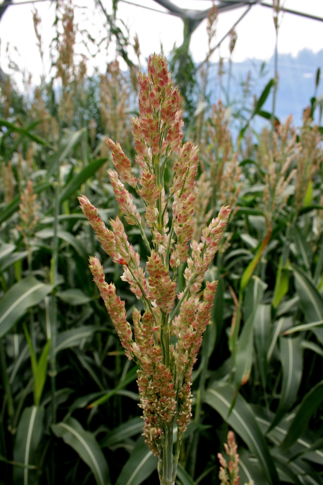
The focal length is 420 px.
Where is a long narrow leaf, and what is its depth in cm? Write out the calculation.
Position in the image: (289, 374)
Opposite edges: (272, 428), (294, 338)
Apparent size = √((294 − 272)² + (428 − 338)²) = 93 px
Physical size ≈ 16.1 cm
Depth = focal length × physical size / apparent size = 420 × 16.1 / 93 = 72.7 cm
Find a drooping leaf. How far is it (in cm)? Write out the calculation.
Position in the image: (248, 331)
Opposite edges: (237, 388), (256, 277)
Apparent size = √((256 − 237)² + (388 − 277)²) = 113 px
Physical size ≈ 16.9 cm
Depth = focal length × physical size / apparent size = 420 × 16.9 / 113 = 62.8 cm
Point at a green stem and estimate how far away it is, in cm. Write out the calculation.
Position in the image: (274, 93)
Opposite edges: (271, 149), (277, 26)
Apparent size = √((277 − 271)² + (149 − 26)²) = 123 px
Physical size ≈ 24.0 cm
Depth = focal length × physical size / apparent size = 420 × 24.0 / 123 = 82.0 cm
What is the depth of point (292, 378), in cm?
71.3
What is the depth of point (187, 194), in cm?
31.5
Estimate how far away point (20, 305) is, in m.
0.696
